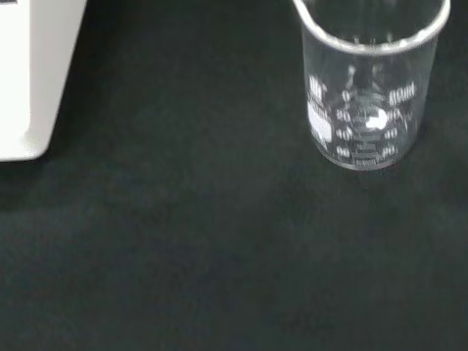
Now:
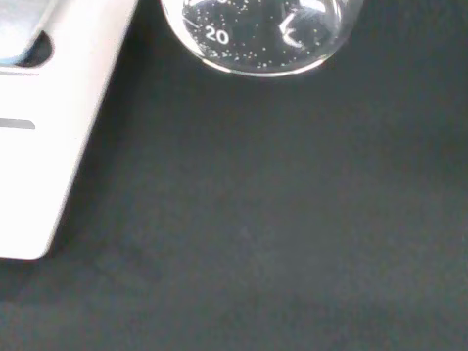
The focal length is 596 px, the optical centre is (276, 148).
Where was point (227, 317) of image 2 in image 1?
[278, 193]
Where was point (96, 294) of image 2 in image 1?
[118, 189]
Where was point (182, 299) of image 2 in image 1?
[221, 181]
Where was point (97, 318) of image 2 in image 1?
[123, 214]
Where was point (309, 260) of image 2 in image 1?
hidden
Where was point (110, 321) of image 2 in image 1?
[139, 215]
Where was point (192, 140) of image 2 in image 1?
[203, 13]
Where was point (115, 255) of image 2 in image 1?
[133, 145]
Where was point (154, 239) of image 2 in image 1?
[176, 122]
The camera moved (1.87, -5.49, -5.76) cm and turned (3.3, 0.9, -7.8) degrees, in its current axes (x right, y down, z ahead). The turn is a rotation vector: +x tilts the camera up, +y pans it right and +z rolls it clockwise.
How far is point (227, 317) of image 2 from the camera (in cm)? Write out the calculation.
In image 1: (278, 193)
Lens distortion: small
Without the rotation = (278, 193) rotated by (-3.3, -0.9, 7.8) degrees = (260, 227)
Parallax in y = 227 - 317 = -90 px
Pixels from centre = 227 - 148 = 79 px
Depth = (focal length * move down - pixels from centre * move ahead) / parallax = (596 * (-5.49) - 79 * (-5.76)) / (-90) = (-3272.04 - (-455.04)) / (-90) = -2817 / (-90) = 31.3 cm
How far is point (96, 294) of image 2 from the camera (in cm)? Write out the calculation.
In image 1: (118, 189)
Lens distortion: small
Without the rotation = (118, 189) rotated by (-3.3, -0.9, 7.8) degrees = (101, 201)
Parallax in y = 201 - 294 = -93 px
Pixels from centre = 201 - 148 = 53 px
Depth = (focal length * move down - pixels from centre * move ahead) / parallax = (596 * (-5.49) - 53 * (-5.76)) / (-93) = (-3272.04 - (-305.28)) / (-93) = -2966.76 / (-93) = 31.9 cm
